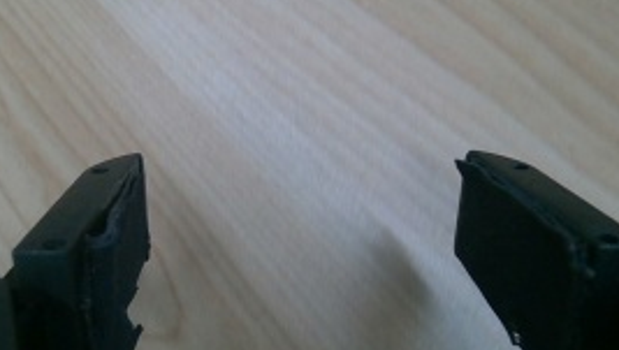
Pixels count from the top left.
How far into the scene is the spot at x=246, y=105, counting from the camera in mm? 129
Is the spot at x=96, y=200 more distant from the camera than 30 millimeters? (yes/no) Yes
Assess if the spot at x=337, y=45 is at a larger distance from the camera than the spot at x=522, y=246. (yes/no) Yes
